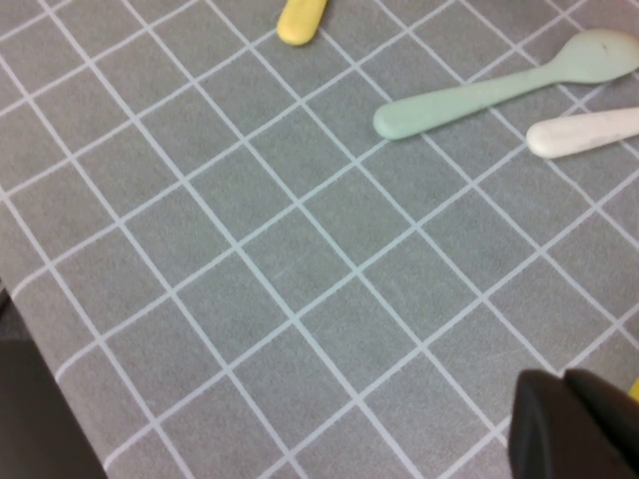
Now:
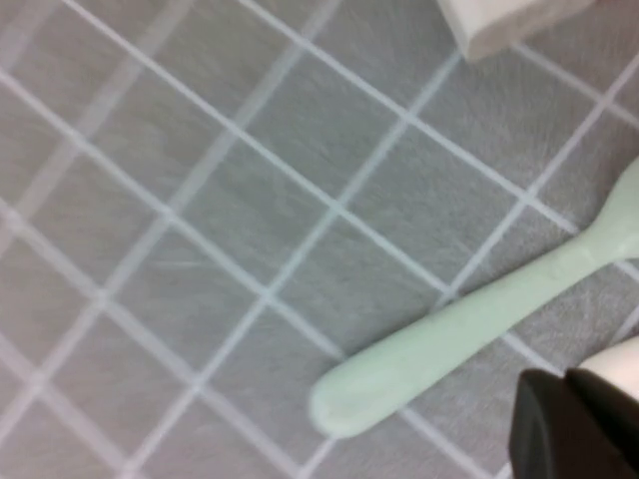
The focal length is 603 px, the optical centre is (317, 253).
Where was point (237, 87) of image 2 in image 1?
out of view
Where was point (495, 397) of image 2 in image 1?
[481, 139]
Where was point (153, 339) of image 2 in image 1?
[273, 75]
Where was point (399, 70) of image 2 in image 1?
out of view
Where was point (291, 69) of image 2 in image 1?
out of view
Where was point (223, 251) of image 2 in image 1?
[329, 40]
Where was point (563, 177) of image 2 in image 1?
[537, 42]
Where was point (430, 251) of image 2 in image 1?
[457, 63]
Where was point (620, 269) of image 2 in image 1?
[560, 89]
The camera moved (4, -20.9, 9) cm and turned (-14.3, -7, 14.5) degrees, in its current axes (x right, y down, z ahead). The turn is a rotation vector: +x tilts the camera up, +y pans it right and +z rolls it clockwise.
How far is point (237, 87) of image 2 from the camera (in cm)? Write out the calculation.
Same point in image 1: out of view, so can't triangulate
Depth ≈ 22.9 cm
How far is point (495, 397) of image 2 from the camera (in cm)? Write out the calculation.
Same point in image 1: (481, 139)
Lens distortion: small
Corrected for the turn = (481, 139) rotated by (14.3, 7, -14.5) degrees = (523, -90)
Disparity in y = -90 - 397 = -487 px
Pixels from centre = -90 - 253 = -343 px
Depth = (focal length × move down - pixels from centre × move ahead) / disparity = (603 × (-20.9) - (-343) × 9) / (-487) = (-12602.7 - (-3087)) / (-487) = -9515.7 / (-487) = 19.5 cm
